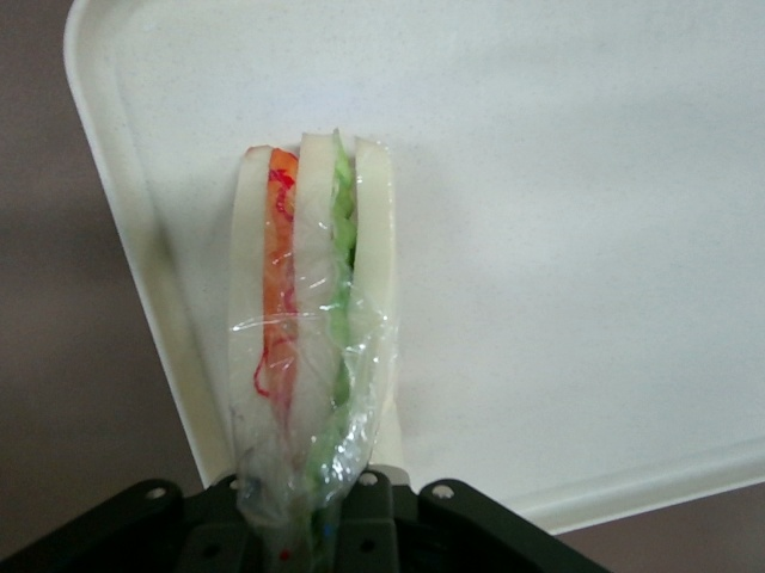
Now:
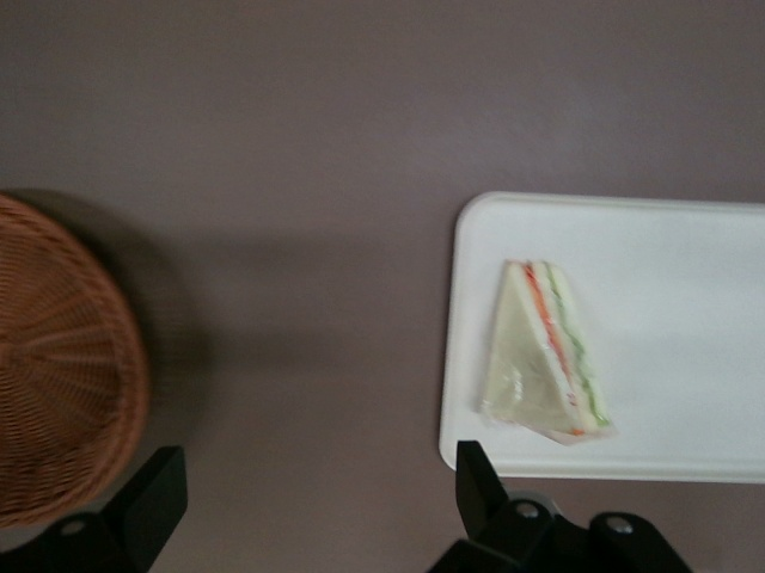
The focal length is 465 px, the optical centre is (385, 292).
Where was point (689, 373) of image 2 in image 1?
[674, 308]
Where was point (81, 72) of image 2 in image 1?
out of view
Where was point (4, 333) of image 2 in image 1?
out of view
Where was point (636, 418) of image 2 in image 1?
[593, 412]
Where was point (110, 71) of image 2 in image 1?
out of view
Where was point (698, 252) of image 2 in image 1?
[662, 54]
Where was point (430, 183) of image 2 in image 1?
out of view
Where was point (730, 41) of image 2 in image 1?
out of view
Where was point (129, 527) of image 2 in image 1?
on the gripper
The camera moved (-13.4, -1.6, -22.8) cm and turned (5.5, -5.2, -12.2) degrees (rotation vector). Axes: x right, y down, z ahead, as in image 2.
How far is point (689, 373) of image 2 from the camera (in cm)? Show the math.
Match in image 1: (674, 308)
Lens distortion: small
Corrected for the turn = (674, 308) rotated by (-5.5, 5.2, 12.2) degrees = (725, 426)
Parallax in y = 426 - 373 = 53 px
Pixels from centre = 426 - 292 = 134 px
Depth = (focal length * move down - pixels from centre * move ahead) / parallax = (465 * (-1.6) - 134 * (-22.8)) / 53 = (-744 - (-3055.2)) / 53 = 2311.2 / 53 = 43.6 cm
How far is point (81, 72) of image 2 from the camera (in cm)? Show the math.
Match in image 1: out of view, so can't triangulate
Estimated depth: about 37.1 cm
